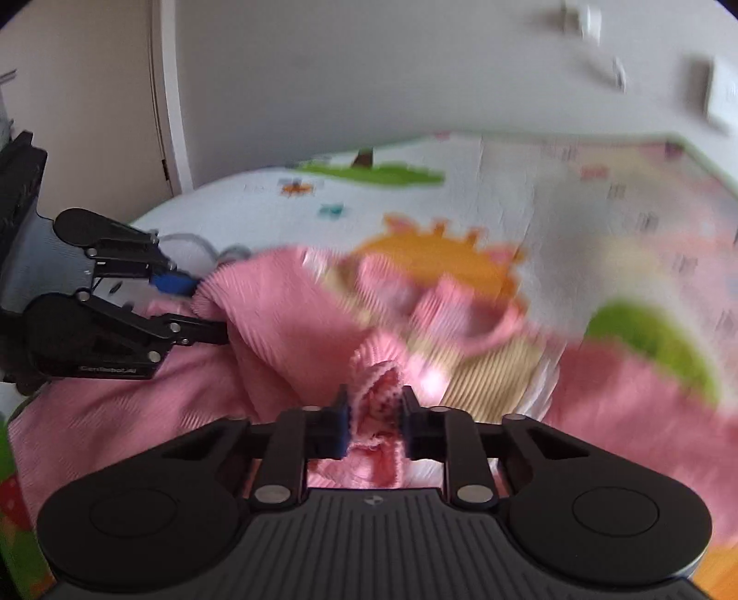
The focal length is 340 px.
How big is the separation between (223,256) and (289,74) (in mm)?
835

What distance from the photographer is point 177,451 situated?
6.6cm

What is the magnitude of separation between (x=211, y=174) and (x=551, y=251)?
1348 mm

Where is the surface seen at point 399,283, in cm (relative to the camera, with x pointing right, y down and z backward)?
(2.2, -2.8, -30.1)

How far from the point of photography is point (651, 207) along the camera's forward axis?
0.367 meters

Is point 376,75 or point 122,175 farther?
point 122,175

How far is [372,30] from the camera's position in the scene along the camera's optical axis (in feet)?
2.193

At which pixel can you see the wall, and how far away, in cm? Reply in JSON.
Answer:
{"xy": [369, 69], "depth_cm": 74.5}

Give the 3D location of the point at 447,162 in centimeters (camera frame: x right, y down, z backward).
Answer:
(14.8, -30.8, -64.0)

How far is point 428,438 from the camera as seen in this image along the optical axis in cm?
9.5

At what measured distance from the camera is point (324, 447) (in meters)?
0.092

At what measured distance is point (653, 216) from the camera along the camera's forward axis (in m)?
0.349

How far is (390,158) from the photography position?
0.676m

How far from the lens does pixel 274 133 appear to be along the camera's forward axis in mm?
990

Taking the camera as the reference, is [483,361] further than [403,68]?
No

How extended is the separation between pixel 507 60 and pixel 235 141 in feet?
3.130

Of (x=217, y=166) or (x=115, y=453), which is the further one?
(x=217, y=166)

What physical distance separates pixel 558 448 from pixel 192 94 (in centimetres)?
151.7
